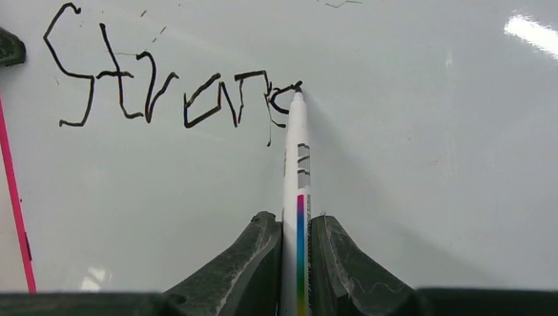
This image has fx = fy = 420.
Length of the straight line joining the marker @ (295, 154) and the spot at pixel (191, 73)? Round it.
8 cm
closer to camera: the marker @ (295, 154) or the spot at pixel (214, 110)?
the marker @ (295, 154)
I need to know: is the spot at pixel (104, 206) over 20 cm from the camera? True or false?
true
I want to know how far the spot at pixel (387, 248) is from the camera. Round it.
19 cm
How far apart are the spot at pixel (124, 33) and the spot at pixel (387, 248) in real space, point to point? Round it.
17 cm
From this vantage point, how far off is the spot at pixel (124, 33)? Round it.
22 cm
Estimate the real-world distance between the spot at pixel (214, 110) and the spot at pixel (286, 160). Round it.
7 cm
